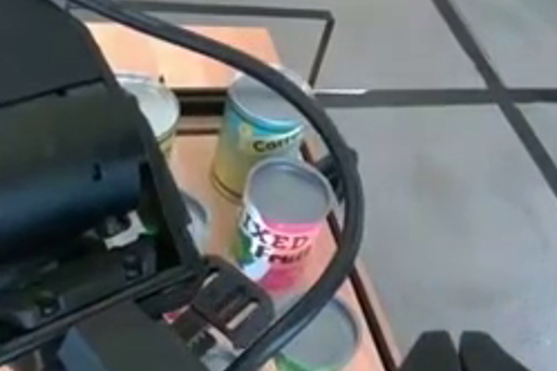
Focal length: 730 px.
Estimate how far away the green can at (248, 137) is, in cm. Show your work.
Actual span: about 6.4 cm
Edges: (219, 132), (298, 148)
Apparent span = sqrt((298 - 219)^2 + (148 - 132)^2) = 81 px
Depth = focal length * actual span / apparent span = 730 * 6.4 / 81 = 57.7 cm
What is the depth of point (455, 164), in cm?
220.5
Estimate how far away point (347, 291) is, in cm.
60.4
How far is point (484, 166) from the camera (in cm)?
223.8
